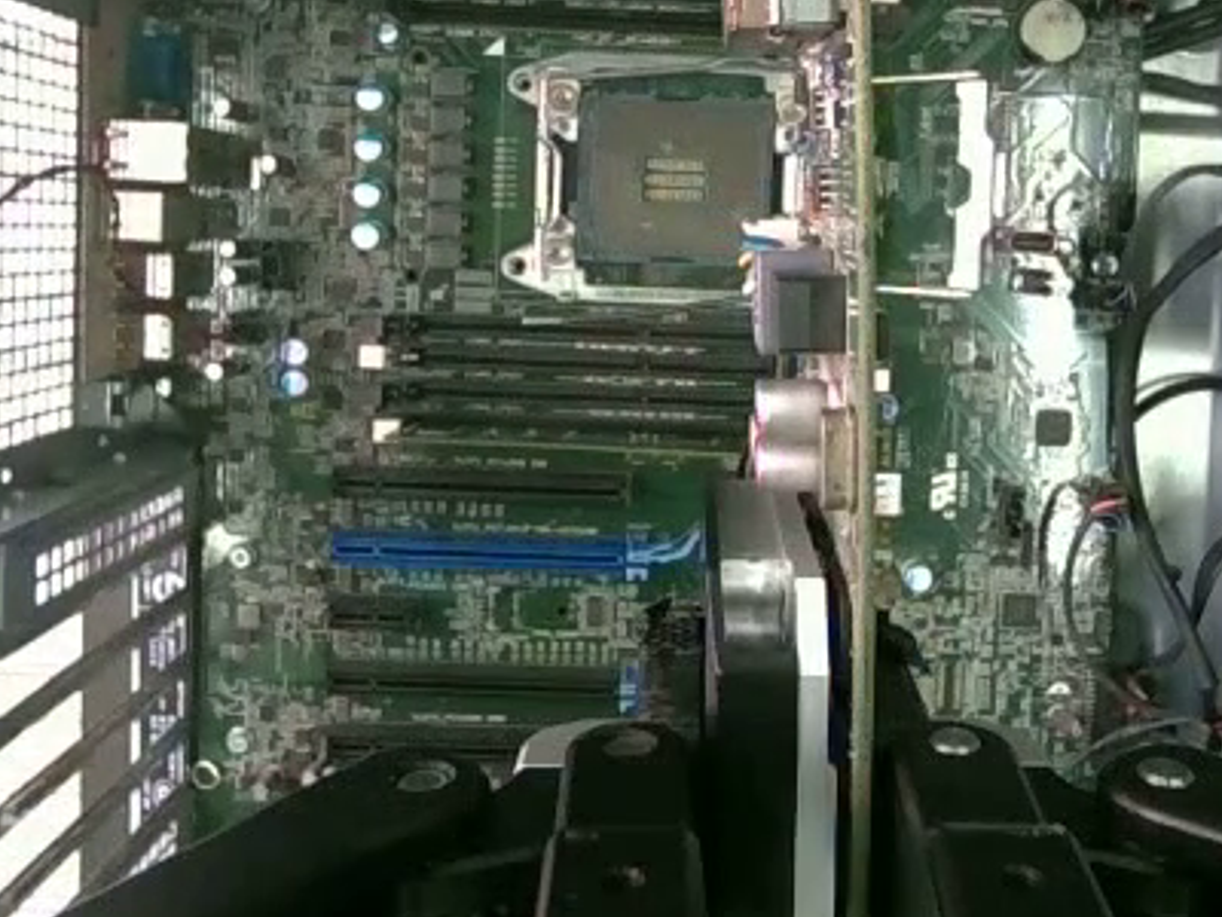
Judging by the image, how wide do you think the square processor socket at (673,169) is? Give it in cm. ~6.0 cm
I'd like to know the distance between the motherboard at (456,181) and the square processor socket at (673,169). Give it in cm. ~6.5 cm
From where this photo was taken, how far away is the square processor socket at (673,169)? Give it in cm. ~36.5 cm
